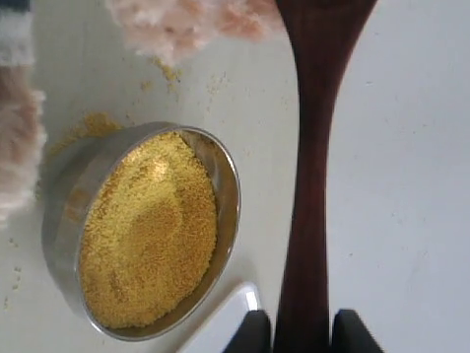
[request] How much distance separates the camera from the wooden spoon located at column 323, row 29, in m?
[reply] 0.117 meters
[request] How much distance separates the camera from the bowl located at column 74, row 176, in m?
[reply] 0.267 meters
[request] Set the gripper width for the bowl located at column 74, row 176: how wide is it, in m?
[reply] 0.138 meters
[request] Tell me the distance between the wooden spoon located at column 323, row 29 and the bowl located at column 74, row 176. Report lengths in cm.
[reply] 19.9 centimeters
